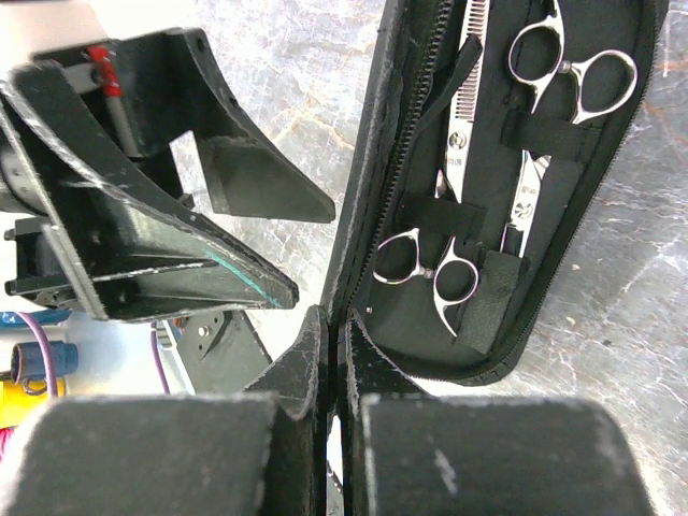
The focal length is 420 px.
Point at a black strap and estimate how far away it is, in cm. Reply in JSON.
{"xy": [543, 134], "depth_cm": 18.8}
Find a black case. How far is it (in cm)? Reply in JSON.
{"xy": [419, 59], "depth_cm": 10.8}
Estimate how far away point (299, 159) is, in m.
0.35
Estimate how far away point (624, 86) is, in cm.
18.7
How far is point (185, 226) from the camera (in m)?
0.16
